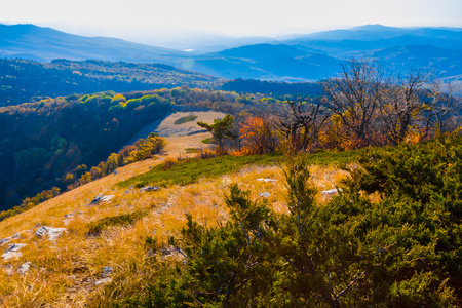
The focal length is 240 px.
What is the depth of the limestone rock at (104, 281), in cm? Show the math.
Edges: (95, 283), (111, 279)
True size ≈ 29.7 cm
Size in pixels = sqrt((111 - 95)^2 + (283 - 279)^2) = 16 px
Depth = focal length * true size / size in pixels = 240 * 29.7 / 16 = 445.5 cm
